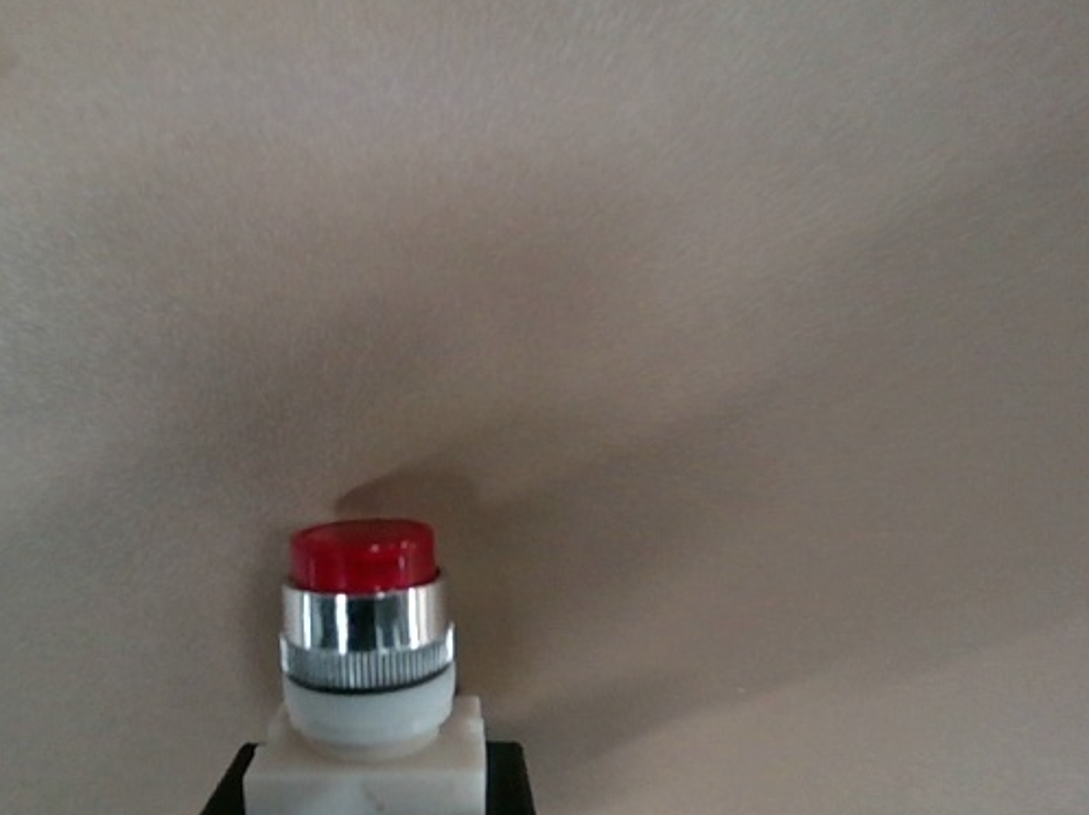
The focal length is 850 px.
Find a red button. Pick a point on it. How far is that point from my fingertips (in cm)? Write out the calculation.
Where the fingertips would meet: pixel (380, 790), depth ~ 16.4 cm
Red button: pixel (355, 558), depth ~ 12.6 cm
Forward = object depth - fingertip depth = 12.6 - 16.4 = -3.8 cm
Right of the fingertips ~ -0.1 cm
Down from the fingertips ~ -4.9 cm
Straight-line distance = sqrt(forward**2 + right**2 + down**2) = sqrt((-3.8)**2 + (-0.1)**2 + (-4.9)**2) = 6.2 cm
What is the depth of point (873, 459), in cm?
13.8
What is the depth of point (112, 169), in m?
0.119
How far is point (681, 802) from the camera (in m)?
0.167
